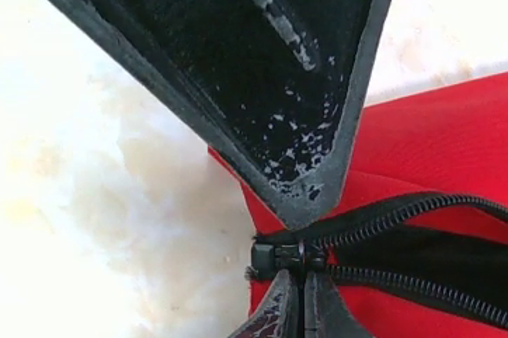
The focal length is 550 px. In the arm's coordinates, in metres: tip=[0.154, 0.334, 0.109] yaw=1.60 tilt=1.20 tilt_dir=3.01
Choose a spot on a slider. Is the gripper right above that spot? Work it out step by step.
Slider: pixel (291, 254)
Where the gripper would land: (220, 319)
Offset right in the picture ≈ -0.006 m (measured parallel to the ground, though from here the point appears right of the landing spot)
Offset up in the picture ≈ 0.007 m
Picture right, in the arm's axes = (cos(yaw), sin(yaw)) = (cos(1.60), sin(1.60)) = (-0.029, 1.000)
Picture up, in the arm's axes = (-sin(yaw), cos(yaw)) = (-1.000, -0.029)
Move = offset right × picture right + offset up × picture up = -0.006 × (-0.029, 1.000) + 0.007 × (-1.000, -0.029) = (-0.007, -0.006) m
Goal = tip + move = (0.154, 0.334) + (-0.007, -0.006) = (0.147, 0.328) m
Distance to move = √((-0.007)² + (-0.006)²) = 0.009 m
Lined up (within 0.02 m)? 0.009 < 0.02, so yes
